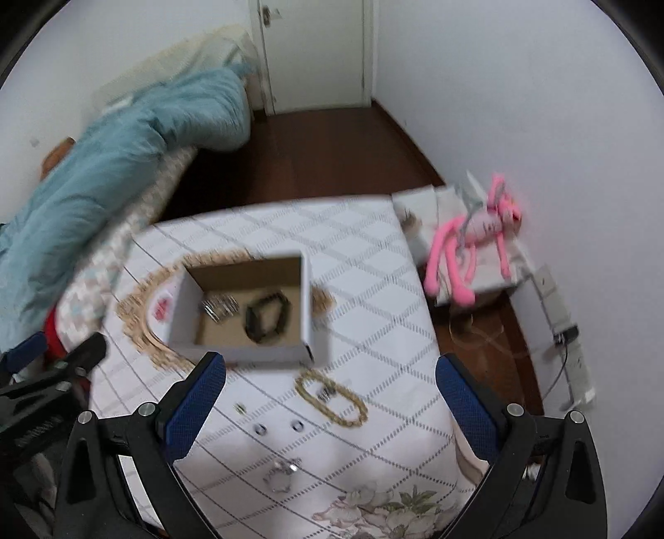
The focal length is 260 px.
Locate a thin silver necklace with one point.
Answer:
(283, 475)

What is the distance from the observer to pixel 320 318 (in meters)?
0.345

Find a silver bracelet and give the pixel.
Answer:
(220,308)

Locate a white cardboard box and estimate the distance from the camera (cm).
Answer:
(245, 353), 26.7 cm

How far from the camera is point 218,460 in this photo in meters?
0.238

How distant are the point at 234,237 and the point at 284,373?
0.259 m

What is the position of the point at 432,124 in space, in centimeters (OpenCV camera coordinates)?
(50.9, -78.7, 103.0)

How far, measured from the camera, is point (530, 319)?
0.622 metres

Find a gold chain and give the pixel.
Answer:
[332, 398]

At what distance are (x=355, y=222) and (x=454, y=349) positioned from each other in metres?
0.563

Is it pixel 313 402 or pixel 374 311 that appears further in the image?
pixel 374 311

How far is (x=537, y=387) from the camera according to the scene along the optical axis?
0.557m

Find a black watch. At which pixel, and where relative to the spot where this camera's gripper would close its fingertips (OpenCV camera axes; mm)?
(267, 317), offset (-88, 14, 214)

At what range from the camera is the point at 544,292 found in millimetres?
550

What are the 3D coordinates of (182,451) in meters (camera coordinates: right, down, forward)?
(-0.049, 0.056, 0.060)

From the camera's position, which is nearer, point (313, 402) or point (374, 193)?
point (313, 402)

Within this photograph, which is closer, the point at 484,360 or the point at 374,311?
the point at 374,311

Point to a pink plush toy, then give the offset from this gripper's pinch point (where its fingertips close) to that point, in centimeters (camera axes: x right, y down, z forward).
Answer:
(473, 245), offset (45.2, -15.1, 58.5)

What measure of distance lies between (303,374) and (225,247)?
260mm

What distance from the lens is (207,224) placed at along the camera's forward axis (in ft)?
1.496

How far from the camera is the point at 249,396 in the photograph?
28.7cm

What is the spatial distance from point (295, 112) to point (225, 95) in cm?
101.3

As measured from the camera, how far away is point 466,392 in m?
0.076
